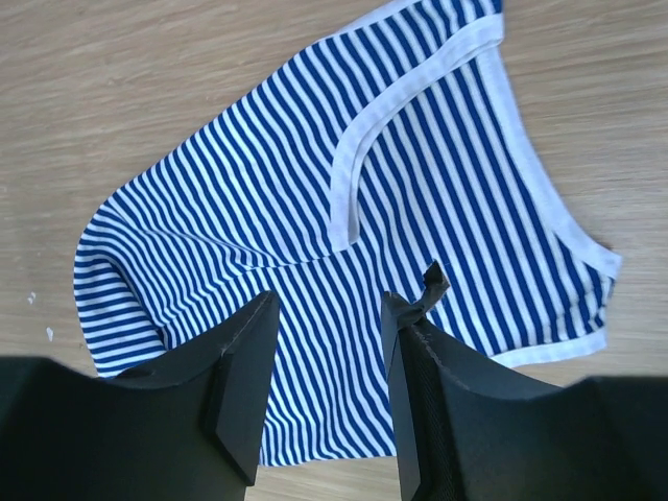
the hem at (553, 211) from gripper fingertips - 16.0 cm
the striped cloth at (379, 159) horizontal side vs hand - right
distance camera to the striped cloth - 26.4 cm
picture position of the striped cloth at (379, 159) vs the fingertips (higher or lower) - higher
